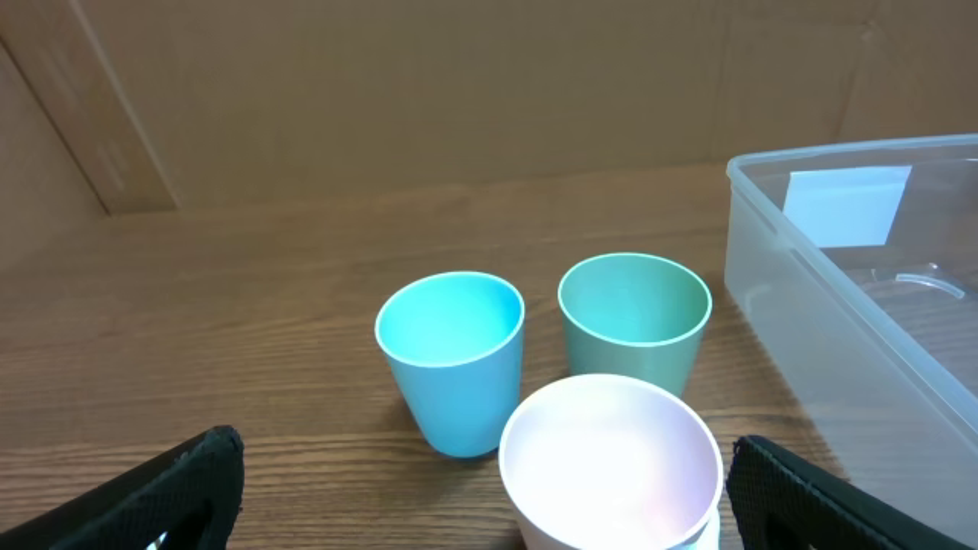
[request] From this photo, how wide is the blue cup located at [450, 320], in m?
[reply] 0.07 m
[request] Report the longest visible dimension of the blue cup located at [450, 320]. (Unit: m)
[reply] 0.10 m
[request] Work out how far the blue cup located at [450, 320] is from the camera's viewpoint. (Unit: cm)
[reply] 29 cm
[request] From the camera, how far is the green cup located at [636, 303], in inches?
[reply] 12 in
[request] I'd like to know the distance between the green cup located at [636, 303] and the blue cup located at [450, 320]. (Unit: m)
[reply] 0.11 m
